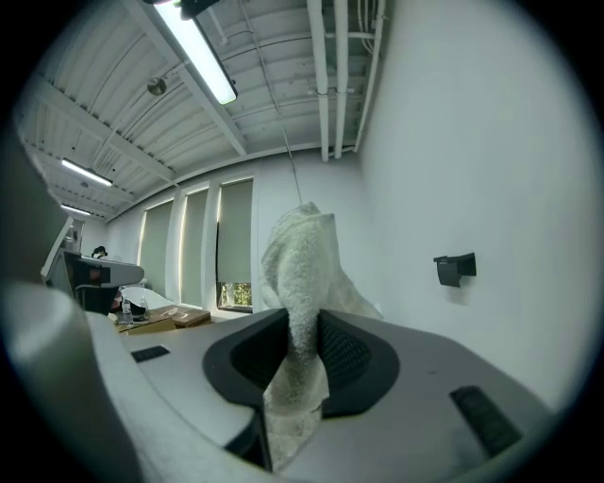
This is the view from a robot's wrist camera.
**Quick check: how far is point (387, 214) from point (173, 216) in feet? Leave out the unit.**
11.6

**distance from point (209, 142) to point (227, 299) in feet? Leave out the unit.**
8.4

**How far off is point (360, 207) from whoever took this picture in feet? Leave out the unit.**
5.7

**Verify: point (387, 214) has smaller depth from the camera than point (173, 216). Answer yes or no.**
Yes.

